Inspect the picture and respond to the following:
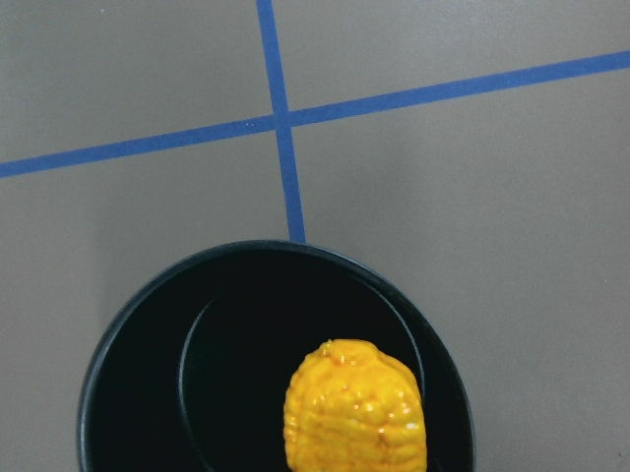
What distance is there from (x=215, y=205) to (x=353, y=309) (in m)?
0.110

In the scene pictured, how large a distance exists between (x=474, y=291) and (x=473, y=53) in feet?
0.471

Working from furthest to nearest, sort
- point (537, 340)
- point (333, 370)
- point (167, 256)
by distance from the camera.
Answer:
point (167, 256) → point (537, 340) → point (333, 370)

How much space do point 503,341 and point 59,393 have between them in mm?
286

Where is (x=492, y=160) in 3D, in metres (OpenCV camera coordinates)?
(0.106, -0.044, 0.271)

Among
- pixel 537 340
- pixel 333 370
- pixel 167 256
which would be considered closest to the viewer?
pixel 333 370

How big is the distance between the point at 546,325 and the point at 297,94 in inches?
8.07

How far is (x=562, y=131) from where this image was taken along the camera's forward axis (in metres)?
0.267

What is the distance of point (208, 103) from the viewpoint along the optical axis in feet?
0.966

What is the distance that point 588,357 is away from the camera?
0.857ft

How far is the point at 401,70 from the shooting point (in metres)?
0.280

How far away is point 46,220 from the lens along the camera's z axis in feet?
1.006

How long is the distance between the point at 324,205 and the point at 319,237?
0.020 metres

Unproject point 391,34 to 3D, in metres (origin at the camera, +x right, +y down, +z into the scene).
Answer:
(0.047, -0.124, 0.281)

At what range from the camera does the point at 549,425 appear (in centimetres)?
26.3

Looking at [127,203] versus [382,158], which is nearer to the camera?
[382,158]

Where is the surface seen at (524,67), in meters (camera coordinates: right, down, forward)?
(0.125, -0.100, 0.270)

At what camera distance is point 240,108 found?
29.2 centimetres

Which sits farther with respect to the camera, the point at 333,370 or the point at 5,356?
the point at 5,356

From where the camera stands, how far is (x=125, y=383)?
23.2 cm

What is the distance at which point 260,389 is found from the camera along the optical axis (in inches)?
10.92

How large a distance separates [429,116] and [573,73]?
0.086 meters

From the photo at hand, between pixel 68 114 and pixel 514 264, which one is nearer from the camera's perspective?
pixel 514 264
